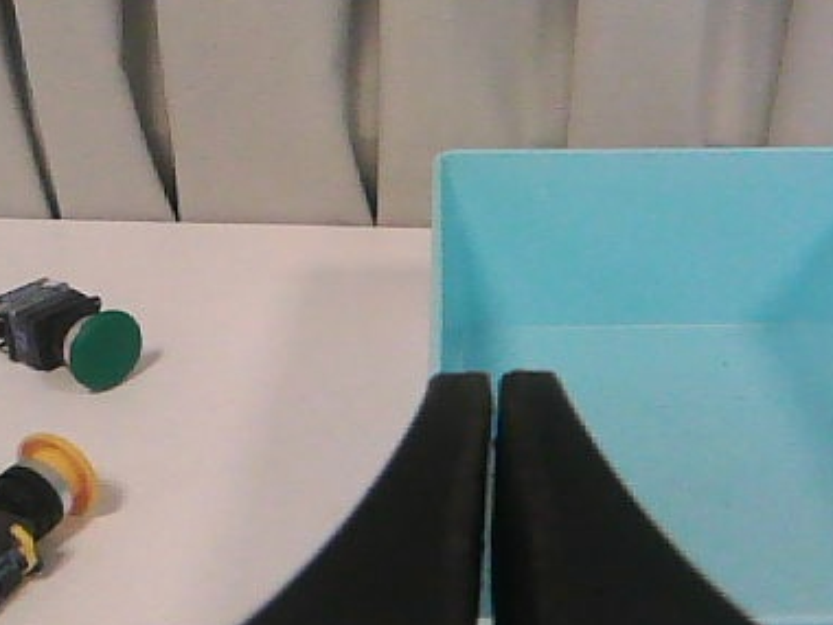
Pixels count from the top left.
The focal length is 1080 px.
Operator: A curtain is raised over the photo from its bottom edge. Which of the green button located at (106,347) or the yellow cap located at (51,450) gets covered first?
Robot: the yellow cap
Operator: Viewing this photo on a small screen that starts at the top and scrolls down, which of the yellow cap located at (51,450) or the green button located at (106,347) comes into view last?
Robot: the yellow cap
